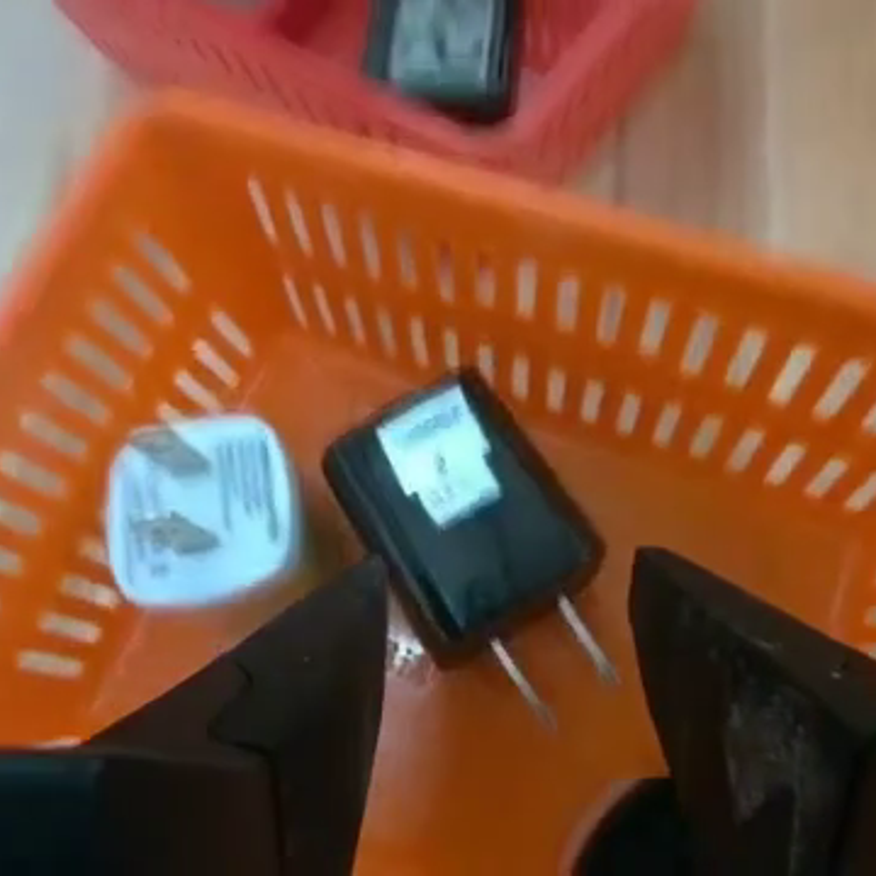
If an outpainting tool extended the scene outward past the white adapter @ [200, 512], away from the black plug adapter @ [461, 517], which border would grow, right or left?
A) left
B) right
A)
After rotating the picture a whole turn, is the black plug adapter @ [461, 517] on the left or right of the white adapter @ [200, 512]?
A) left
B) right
B)
